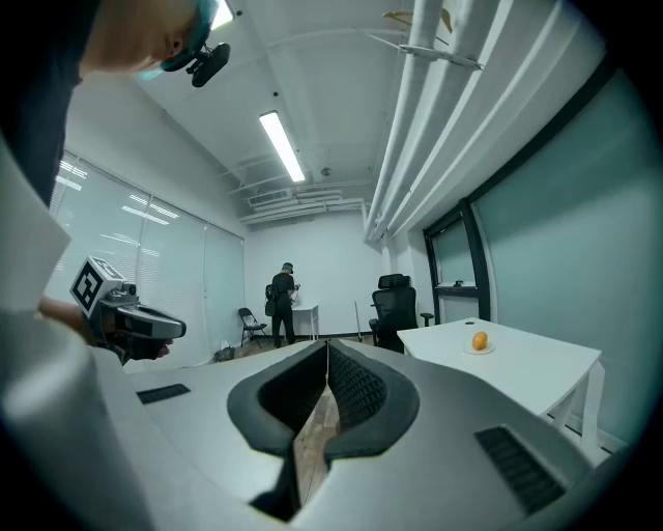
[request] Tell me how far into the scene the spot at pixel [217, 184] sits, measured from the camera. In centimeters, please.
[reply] Maybe 262.4 centimeters.
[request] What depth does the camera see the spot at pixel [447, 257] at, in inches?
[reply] The camera is 70.1 inches from the spot at pixel [447, 257].
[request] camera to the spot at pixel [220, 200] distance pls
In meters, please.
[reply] The depth is 2.743 meters.
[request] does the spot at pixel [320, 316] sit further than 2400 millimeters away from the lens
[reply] yes
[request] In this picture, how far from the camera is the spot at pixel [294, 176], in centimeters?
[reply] The depth is 227.2 centimeters.
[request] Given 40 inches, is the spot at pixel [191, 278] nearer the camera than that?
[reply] no
